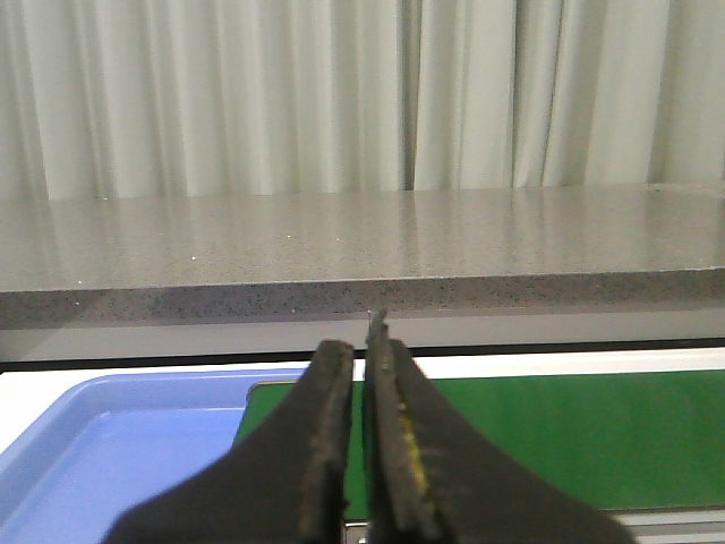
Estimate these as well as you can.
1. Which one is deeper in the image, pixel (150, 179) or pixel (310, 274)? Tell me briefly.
That's pixel (150, 179).
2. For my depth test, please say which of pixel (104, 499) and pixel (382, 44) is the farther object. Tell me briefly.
Pixel (382, 44), by depth.
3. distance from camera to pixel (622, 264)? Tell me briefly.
It's about 641 mm away.
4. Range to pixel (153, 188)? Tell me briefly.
1188 mm, roughly.
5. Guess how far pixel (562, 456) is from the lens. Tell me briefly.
Looks like 351 mm.
